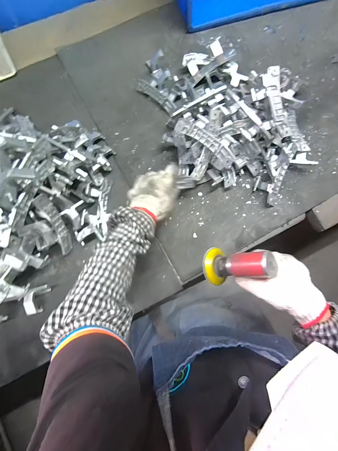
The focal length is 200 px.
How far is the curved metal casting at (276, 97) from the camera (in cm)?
46.4
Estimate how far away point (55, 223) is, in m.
0.438
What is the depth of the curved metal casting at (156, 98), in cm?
57.9
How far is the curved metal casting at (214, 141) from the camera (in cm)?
47.2
